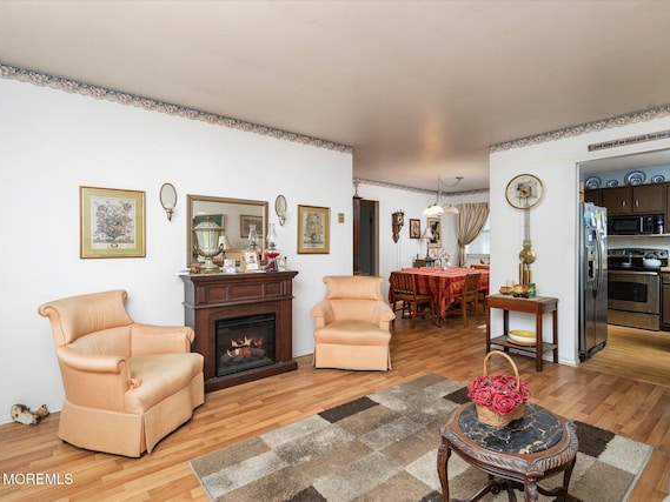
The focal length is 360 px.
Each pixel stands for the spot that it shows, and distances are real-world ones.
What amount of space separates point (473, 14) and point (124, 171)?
9.41 feet

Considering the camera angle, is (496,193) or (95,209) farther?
(496,193)

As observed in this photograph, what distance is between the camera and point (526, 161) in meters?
4.32

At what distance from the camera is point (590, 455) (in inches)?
87.2

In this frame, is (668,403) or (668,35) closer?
(668,35)

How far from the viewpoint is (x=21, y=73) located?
2678mm

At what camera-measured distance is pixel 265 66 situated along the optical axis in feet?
8.63

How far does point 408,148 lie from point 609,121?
2.12 metres

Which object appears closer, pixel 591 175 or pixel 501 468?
pixel 501 468

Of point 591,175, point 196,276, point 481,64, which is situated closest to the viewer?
point 481,64

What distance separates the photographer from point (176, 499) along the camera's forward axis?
1.84 meters

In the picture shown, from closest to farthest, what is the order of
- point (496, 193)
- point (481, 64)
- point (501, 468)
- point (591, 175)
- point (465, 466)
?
point (501, 468)
point (465, 466)
point (481, 64)
point (496, 193)
point (591, 175)

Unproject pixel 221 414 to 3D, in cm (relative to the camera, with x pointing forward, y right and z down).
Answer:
(277, -86, 125)

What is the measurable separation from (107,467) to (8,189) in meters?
2.09

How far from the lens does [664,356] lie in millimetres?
4184

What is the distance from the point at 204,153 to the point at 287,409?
249cm

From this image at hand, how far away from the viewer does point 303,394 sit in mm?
3135

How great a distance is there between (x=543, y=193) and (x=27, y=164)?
4.93m

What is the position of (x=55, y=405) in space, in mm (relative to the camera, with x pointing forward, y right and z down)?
(2830, -2190, 1210)

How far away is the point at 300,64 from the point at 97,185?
76.0 inches

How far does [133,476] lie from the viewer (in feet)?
6.61

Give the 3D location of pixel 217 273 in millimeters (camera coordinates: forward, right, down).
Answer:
(3360, -1094, 208)

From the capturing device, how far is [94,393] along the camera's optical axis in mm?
2228
